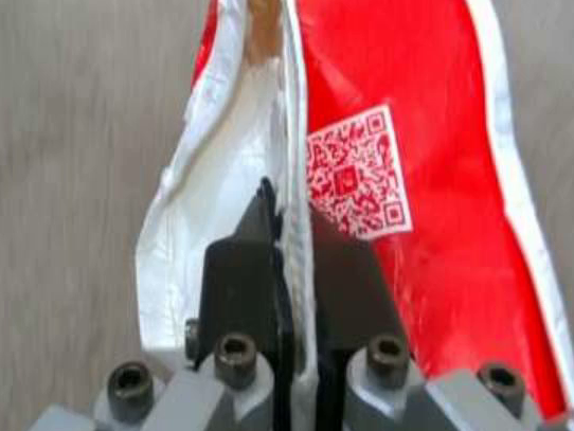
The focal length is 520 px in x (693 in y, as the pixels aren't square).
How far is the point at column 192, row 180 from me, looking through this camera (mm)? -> Roughly 159 mm
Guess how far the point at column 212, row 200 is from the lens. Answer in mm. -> Roughly 155 mm
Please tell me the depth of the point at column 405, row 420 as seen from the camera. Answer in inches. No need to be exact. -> Roughly 3 in
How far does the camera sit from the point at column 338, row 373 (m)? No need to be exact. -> Roughly 0.09 m
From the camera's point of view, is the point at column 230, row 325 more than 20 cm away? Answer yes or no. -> No
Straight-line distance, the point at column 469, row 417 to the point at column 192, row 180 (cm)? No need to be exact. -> Roughly 10 cm
